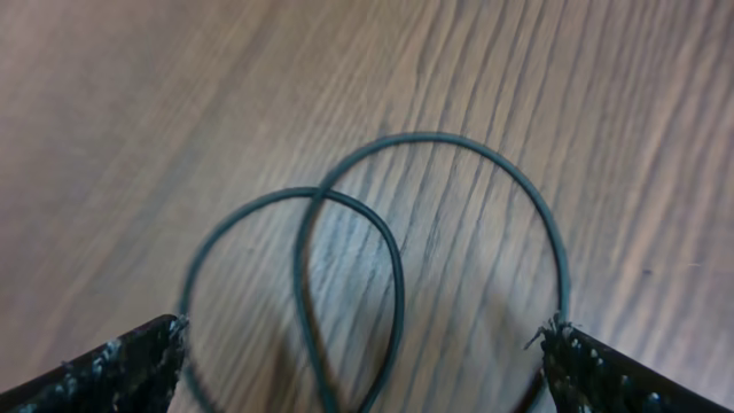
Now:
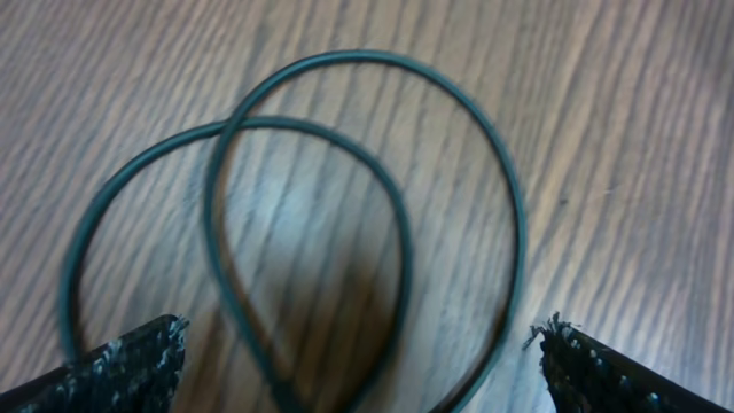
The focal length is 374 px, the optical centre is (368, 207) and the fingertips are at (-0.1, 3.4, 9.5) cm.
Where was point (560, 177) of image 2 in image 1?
[642, 249]
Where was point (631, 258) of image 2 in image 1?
[723, 330]
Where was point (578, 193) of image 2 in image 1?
[662, 264]
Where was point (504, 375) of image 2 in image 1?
out of view
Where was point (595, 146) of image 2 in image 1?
[679, 221]
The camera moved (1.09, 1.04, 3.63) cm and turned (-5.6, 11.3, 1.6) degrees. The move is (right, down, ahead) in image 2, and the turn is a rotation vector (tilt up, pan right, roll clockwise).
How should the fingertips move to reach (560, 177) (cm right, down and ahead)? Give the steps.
Same point in image 1: (642, 249)
Lens distortion: small
Without the rotation = (642, 249) rotated by (5.6, -11.3, -1.6) degrees = (541, 204)
Parallax in y = 204 − 177 = 27 px
Pixels from centre = 204 − 207 = -3 px
Depth = (focal length × move down − pixels from centre × move ahead) / parallax = (374 × 1.04 − (-3) × 3.63) / 27 = (388.96 − (-10.89)) / 27 = 399.85 / 27 = 14.8 cm
Right of the camera = (x − centre x) × depth / focal length = (560 − 368) × 14.8 / 374 = 7.6 cm
Down from the camera = (y − centre y) × depth / focal length = (177 − 207) × 14.8 / 374 = -1.2 cm
Offset = (right, down, depth) − fingertips = (7.6, -1.2, 14.8) − (-0.1, 3.4, 9.5) = (7.7, -4.6, 5.3) cm
Is that point where the fingertips would close? no
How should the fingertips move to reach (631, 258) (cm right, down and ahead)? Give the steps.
Same point in image 1: (723, 330)
Lens distortion: small
Without the rotation = (723, 330) rotated by (5.6, -11.3, -1.6) degrees = (600, 269)
Parallax in x = 600 − 631 = -31 px
Pixels from centre = 600 − 368 = 232 px
Depth = (focal length × move right − pixels from centre × move ahead) / parallax = (374 × 1.09 − 232 × 3.63) / (-31) = (407.66 − 842.16) / (-31) = -434.5 / (-31) = 14.0 cm
Right of the camera ≈ 10.0 cm
Down from the camera ≈ 1.9 cm
Offset = (right, down, depth) − fingertips = (10.0, 1.9, 14.0) − (-0.1, 3.4, 9.5) = (10.1, -1.5, 4.5) cm
Is that point where the fingertips would close? no
